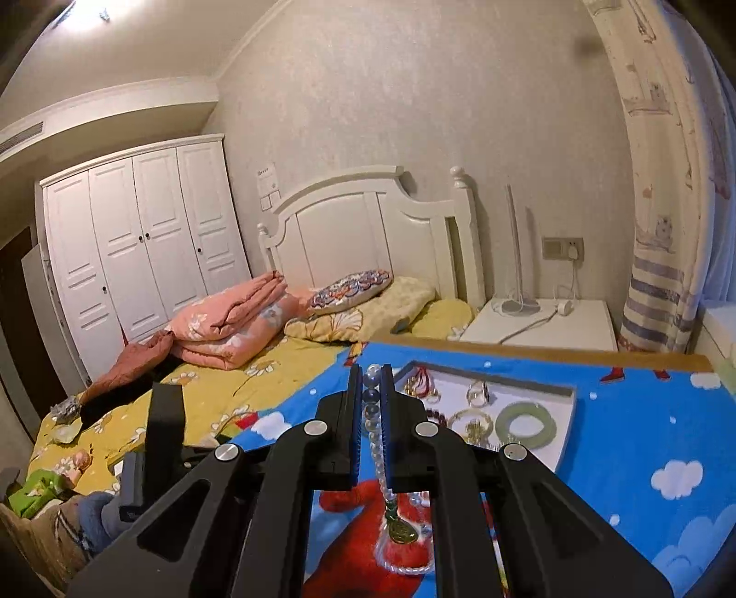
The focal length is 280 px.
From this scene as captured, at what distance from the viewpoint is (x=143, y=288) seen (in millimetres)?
1631

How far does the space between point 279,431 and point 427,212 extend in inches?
40.08

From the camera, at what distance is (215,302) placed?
3.961ft

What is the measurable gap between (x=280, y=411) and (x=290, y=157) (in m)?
1.620

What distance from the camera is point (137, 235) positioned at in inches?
61.38

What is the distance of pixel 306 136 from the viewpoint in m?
1.443

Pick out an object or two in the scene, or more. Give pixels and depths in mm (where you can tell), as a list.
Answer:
- pearl necklace [379,455]
- nightstand [543,322]: 826 mm
- folded pink quilt [230,326]: 1085 mm
- tray [564,441]: 243 mm

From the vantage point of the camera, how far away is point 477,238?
1069mm

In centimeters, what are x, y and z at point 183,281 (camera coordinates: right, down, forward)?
(-147.6, -18.1, 189.0)

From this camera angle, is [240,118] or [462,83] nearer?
[462,83]

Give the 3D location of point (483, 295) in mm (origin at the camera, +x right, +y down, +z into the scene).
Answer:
(483, -39, 1145)

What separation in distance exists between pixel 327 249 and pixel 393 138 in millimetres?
734

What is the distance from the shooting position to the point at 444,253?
1173 millimetres

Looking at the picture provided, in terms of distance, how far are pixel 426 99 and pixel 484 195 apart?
0.494 m

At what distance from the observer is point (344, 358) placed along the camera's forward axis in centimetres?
62.3

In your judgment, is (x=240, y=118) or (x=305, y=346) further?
(x=240, y=118)

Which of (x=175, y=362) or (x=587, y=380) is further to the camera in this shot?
(x=175, y=362)

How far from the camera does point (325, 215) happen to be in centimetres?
151.8
